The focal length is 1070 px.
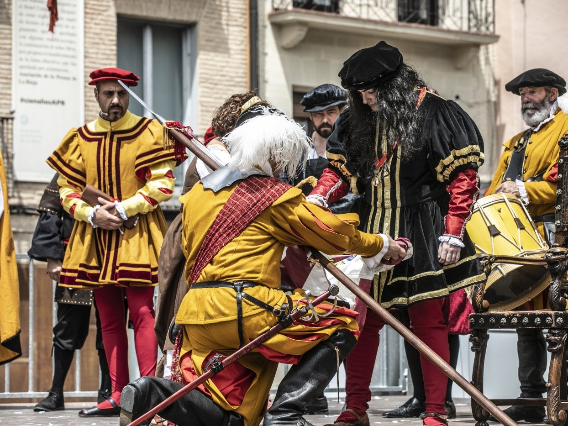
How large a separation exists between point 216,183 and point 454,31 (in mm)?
14783

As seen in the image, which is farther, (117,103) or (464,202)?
(117,103)

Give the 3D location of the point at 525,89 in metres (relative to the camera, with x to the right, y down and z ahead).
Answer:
(1.63, -0.83, 7.22)

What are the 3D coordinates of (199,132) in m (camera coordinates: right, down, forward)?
(-1.31, -1.26, 16.71)

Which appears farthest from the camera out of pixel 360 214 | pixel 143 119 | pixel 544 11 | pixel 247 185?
pixel 544 11

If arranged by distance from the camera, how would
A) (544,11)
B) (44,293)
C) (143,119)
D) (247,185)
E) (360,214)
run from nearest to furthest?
(247,185) → (360,214) → (143,119) → (44,293) → (544,11)

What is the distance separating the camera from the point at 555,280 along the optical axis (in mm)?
5692

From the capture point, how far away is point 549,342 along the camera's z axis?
5.64 metres

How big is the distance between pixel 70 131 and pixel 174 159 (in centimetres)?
76

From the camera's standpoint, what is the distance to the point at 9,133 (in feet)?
49.9

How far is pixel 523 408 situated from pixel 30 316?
4.34m

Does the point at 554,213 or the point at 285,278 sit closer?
the point at 285,278

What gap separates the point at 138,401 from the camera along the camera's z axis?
4.55 m

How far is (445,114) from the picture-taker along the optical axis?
561 cm

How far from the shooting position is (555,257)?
5.70m

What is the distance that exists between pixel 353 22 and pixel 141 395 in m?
14.0

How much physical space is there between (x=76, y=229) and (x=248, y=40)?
10825 mm

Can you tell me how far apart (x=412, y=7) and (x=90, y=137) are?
1324 cm

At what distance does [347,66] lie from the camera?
223 inches

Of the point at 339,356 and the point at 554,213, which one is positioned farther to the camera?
the point at 554,213

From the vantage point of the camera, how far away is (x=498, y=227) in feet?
21.0

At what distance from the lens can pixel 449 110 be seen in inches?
221

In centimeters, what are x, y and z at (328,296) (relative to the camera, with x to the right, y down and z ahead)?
(20, 38, 492)
